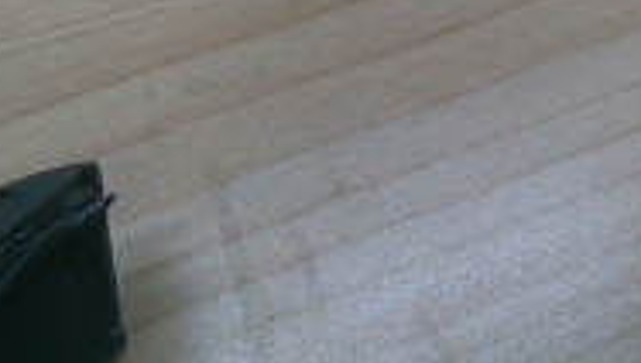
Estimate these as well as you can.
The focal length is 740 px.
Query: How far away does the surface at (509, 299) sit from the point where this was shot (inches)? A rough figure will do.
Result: 4 in
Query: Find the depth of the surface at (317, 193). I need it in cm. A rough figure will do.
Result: 11 cm
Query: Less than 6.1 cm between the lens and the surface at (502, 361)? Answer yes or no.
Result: No
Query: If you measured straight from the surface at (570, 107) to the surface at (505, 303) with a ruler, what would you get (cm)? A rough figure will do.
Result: 3 cm
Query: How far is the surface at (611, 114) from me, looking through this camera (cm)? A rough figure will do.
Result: 11 cm
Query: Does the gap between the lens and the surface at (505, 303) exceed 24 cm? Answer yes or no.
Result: No
